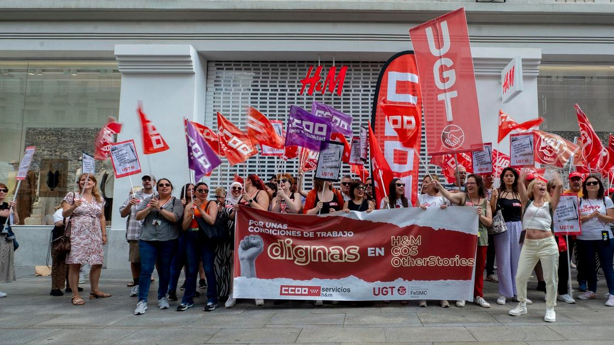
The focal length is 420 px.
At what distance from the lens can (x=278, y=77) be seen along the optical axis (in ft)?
38.7

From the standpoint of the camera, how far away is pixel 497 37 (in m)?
10.9

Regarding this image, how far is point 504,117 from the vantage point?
9.88m

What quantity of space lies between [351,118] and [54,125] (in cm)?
922

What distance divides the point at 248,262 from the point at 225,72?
7.22 metres

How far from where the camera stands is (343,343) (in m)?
4.37

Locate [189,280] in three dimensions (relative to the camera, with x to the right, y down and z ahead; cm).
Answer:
(-169, 156, 615)

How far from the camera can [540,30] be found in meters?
10.9

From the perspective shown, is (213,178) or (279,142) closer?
(279,142)

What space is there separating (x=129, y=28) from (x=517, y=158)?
9.97 meters

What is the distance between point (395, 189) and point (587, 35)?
335 inches

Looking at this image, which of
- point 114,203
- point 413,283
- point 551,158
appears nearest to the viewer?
point 413,283

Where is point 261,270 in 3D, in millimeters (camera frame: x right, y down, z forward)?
(-648, 1411, 6094)

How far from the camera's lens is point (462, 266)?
19.5 ft

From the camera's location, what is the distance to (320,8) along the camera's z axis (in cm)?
1084

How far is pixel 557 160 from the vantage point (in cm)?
825

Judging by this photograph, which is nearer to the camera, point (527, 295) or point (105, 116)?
point (527, 295)

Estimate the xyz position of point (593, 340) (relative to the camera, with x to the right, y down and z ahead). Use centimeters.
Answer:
(298, 175, 432)

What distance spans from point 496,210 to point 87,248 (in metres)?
6.30

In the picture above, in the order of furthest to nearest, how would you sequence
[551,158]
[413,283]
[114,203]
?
[114,203], [551,158], [413,283]

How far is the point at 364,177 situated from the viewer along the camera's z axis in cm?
1028

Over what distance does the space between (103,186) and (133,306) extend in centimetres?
617

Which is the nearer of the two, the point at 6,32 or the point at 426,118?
the point at 426,118
